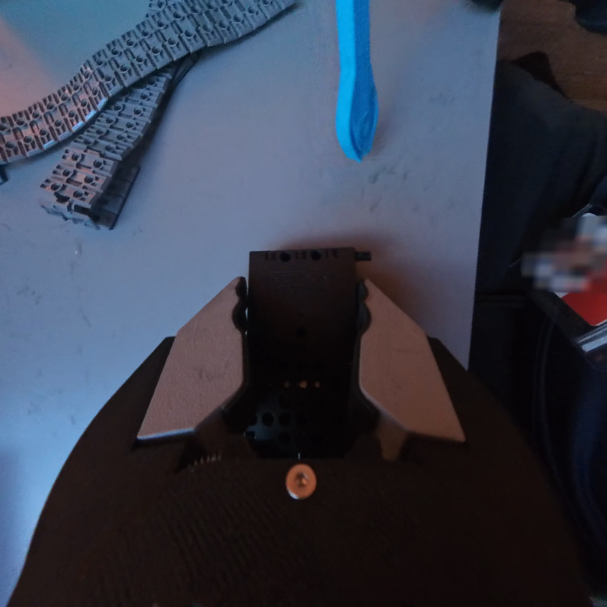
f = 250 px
Query: how far between the black perforated block at (x=301, y=315) and the grey table at (x=229, y=197)
Result: 9.9 centimetres
Query: how far between point (x=582, y=465) and point (x=460, y=351)
Result: 13.5 centimetres
Query: how far between point (x=208, y=452) and point (x=512, y=114)
Result: 34.8 centimetres
Query: how far between point (x=525, y=16) and point (x=257, y=262)
Result: 154.7 centimetres
Query: How far does point (x=512, y=114) lie from the point of view of this shot?
Result: 23.5 centimetres
Query: Compare the grey table at (x=229, y=197) with the black perforated block at (x=301, y=315): which one is closer to the camera?
Result: the black perforated block
